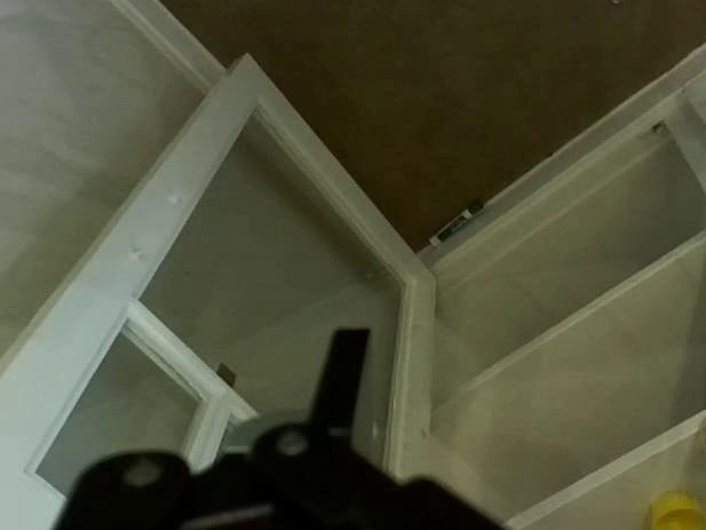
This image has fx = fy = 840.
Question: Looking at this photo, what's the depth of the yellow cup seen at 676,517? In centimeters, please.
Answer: That's 82.0 cm.

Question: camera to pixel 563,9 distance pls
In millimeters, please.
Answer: Estimated at 1247 mm.

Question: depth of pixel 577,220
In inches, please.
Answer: Depth: 52.3 in.

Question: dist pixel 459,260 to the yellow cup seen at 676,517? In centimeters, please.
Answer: My estimate is 68.9 cm.

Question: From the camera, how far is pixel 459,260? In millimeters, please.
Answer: Somewhere near 1440 mm.

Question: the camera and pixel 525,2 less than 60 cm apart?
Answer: No

